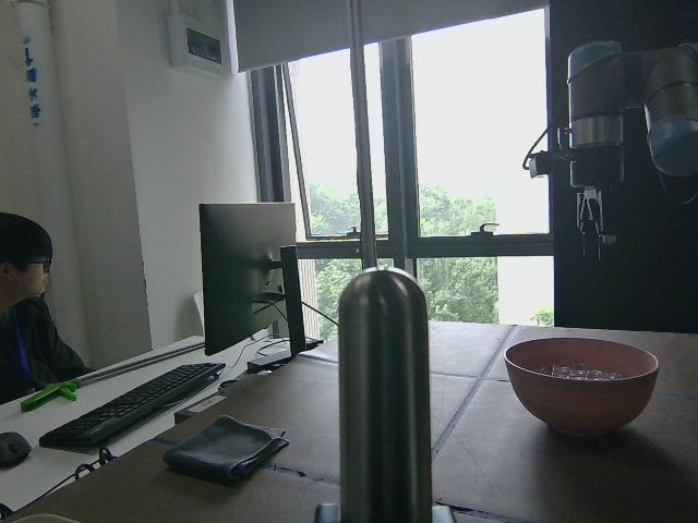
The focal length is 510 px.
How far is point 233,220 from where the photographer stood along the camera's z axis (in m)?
1.122

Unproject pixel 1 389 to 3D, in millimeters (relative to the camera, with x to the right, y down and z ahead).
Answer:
(-941, 339, 1365)

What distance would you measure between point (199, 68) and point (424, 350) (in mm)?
2602

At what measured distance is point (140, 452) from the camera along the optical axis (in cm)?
70.9

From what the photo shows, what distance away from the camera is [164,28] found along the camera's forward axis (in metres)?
2.268

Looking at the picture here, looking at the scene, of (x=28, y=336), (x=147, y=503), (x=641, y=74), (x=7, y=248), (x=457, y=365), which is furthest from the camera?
(x=28, y=336)

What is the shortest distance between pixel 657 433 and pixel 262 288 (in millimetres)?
862

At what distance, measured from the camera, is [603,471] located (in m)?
0.584

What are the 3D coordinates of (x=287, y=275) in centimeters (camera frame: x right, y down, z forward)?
(-15.3, 2.6, 124.6)

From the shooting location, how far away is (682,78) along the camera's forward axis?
67.9 centimetres

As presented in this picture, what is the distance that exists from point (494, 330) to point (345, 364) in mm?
1178

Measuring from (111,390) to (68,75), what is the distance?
157.4cm

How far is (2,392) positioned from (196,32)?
70.66 inches

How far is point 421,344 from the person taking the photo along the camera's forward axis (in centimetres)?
11.3

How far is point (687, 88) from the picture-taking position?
26.42 inches

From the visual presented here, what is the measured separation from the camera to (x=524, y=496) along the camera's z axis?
1.798 feet

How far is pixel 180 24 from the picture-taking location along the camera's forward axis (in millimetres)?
2300

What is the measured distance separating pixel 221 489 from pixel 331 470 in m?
0.132

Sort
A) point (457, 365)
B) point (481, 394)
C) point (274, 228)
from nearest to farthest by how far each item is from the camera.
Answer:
point (481, 394) → point (457, 365) → point (274, 228)

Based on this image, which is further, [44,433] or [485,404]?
[44,433]

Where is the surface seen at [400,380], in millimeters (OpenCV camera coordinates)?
(11, 25, 109)

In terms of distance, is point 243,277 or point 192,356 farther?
point 192,356

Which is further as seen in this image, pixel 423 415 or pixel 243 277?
pixel 243 277
